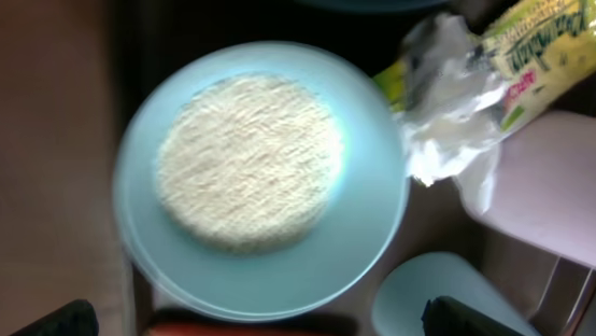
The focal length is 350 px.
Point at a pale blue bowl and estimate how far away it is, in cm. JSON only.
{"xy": [267, 287], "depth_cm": 17.3}
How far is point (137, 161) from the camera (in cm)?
13.8
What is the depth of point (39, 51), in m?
0.16
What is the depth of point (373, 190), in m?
0.16
